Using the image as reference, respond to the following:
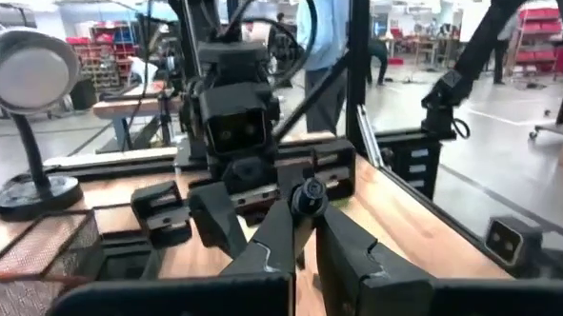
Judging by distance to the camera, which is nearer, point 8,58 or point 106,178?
point 8,58

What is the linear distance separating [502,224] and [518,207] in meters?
2.227

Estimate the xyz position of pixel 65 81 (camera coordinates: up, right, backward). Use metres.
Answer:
(0.123, -0.346, -0.497)

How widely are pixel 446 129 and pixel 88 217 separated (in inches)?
31.92

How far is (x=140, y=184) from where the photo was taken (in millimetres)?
653

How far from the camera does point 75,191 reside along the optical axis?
59.5 centimetres

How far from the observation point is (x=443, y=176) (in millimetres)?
2587

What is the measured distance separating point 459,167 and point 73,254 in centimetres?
304.9

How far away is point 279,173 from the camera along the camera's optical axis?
0.857 feet

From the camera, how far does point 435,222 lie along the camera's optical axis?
0.465 m

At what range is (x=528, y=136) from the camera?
338.8 centimetres

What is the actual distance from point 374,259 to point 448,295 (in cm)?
3.1

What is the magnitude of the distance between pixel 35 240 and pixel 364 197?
465 mm

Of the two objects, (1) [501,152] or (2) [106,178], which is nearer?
(2) [106,178]

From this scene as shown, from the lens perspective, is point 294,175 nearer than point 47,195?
Yes

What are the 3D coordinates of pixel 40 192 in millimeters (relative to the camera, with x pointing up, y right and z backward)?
(-64, -445, -569)

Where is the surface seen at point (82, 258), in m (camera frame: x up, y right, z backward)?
(-0.105, -0.208, -0.320)

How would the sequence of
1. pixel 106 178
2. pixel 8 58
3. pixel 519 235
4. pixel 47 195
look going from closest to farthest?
pixel 519 235
pixel 8 58
pixel 47 195
pixel 106 178

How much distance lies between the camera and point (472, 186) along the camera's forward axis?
2.414 m

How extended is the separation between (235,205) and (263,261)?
0.187 m

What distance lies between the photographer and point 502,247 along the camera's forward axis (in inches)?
14.29

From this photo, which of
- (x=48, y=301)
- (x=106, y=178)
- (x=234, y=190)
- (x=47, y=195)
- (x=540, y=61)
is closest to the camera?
(x=234, y=190)

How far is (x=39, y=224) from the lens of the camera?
12.84 inches
